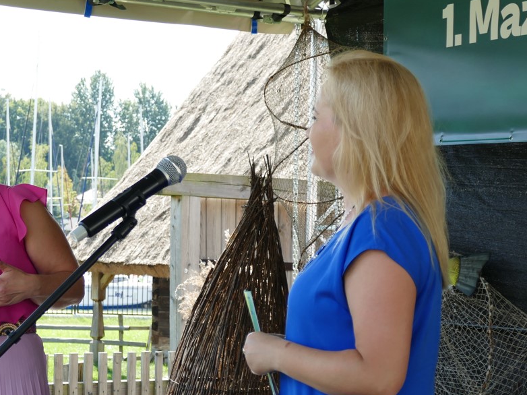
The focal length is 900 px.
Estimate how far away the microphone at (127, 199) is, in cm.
230.5
